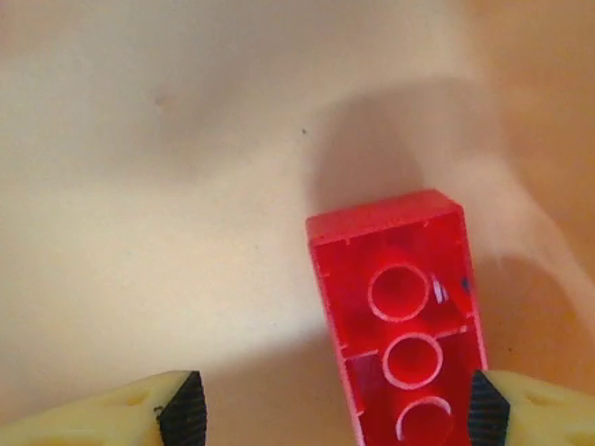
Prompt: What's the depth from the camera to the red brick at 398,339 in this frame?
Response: About 111 millimetres.

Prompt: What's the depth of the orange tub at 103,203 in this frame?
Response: About 131 millimetres.

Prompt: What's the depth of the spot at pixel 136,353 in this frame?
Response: About 141 millimetres.

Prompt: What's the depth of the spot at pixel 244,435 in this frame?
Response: About 146 millimetres.

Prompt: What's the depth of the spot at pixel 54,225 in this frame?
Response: About 133 millimetres.

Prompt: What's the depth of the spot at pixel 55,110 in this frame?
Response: About 125 millimetres.

